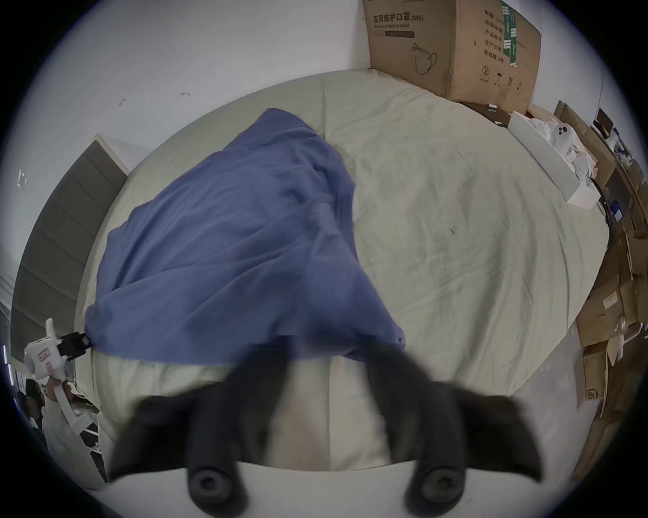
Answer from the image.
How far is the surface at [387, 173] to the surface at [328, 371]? 234 mm
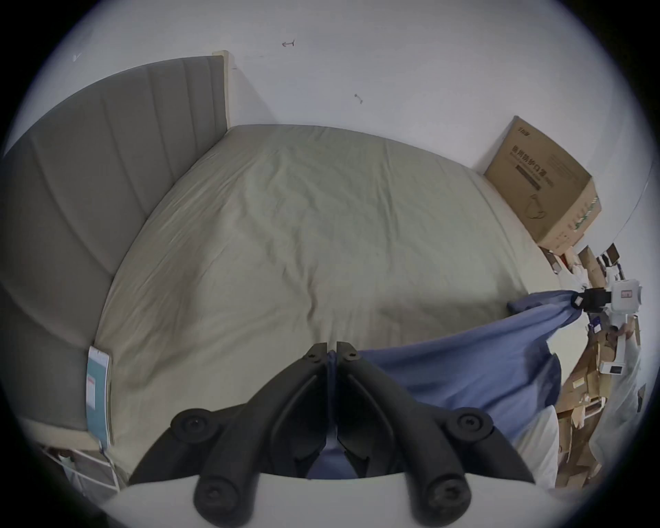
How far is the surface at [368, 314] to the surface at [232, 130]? 891 mm
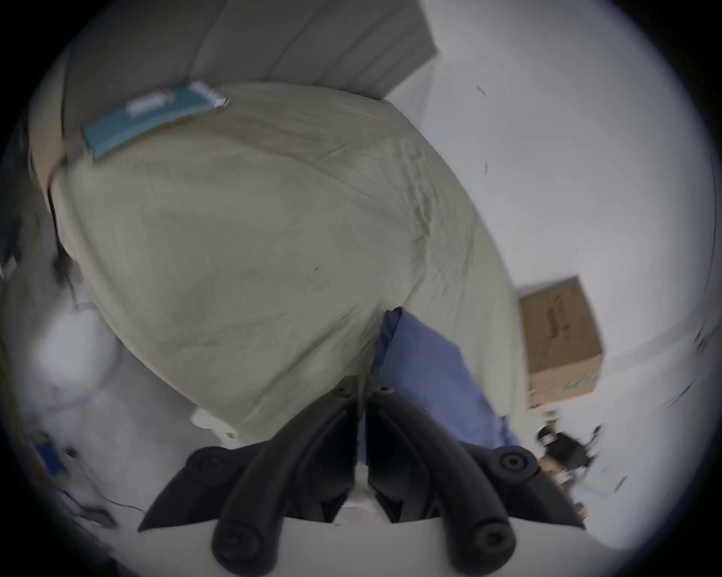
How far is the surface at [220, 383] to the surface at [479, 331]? 448 mm
